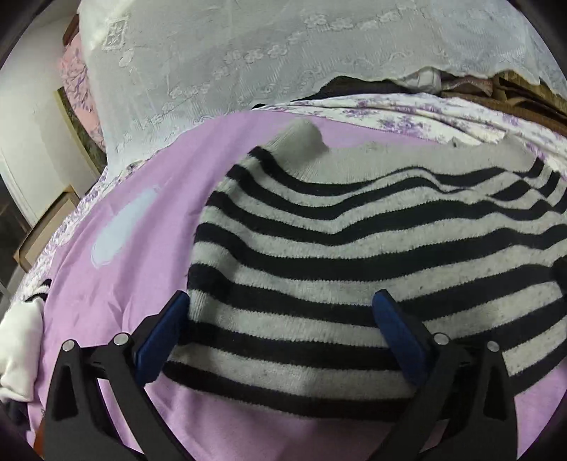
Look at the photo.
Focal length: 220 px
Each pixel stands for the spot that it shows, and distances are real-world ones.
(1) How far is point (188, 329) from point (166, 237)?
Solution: 13.2 centimeters
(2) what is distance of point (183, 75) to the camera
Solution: 47.3 centimeters
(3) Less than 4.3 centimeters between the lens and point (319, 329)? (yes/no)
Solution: No
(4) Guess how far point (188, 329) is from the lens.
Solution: 9.7 centimeters
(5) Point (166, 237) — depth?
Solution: 20.1 centimeters
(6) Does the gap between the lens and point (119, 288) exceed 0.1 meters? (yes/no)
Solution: Yes
